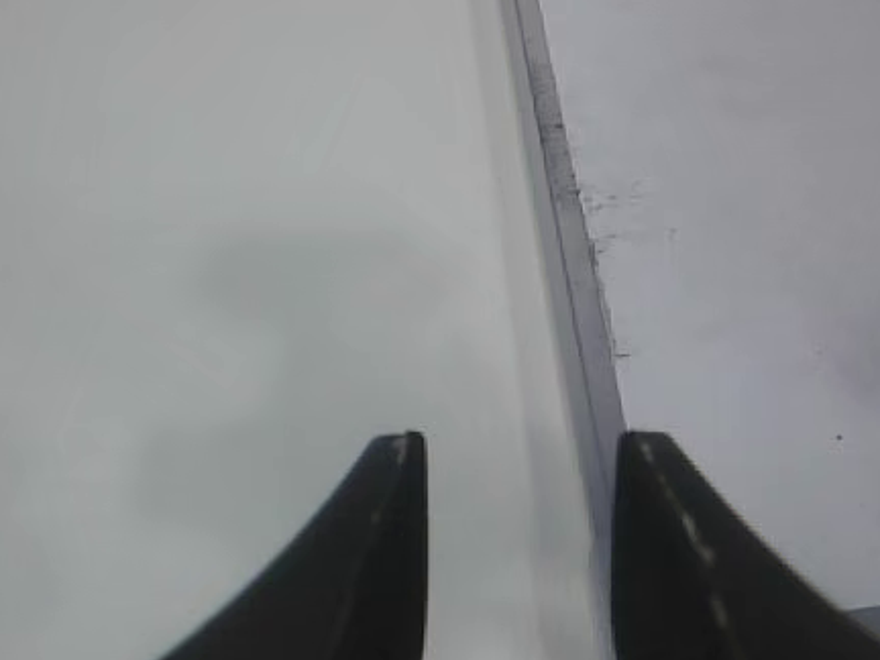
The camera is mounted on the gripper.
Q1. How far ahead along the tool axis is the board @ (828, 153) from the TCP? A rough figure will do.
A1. 30 centimeters.

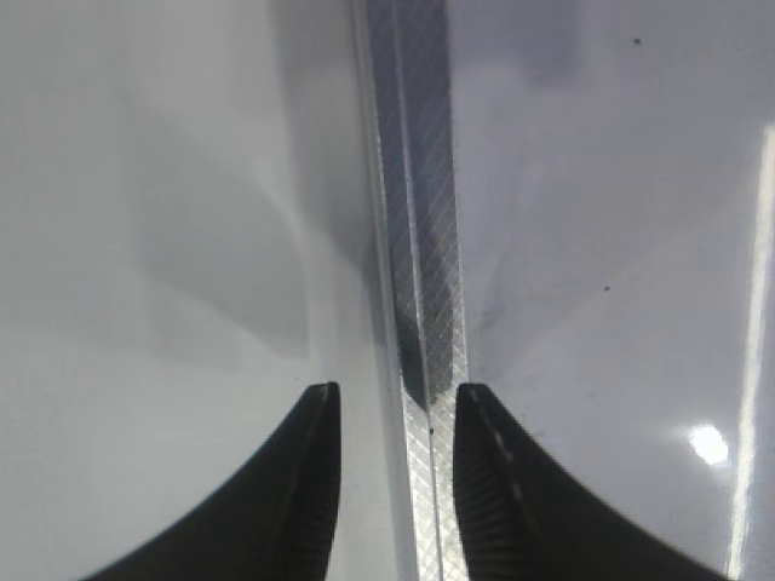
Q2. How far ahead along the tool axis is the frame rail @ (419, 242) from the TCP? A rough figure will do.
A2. 3 centimeters.

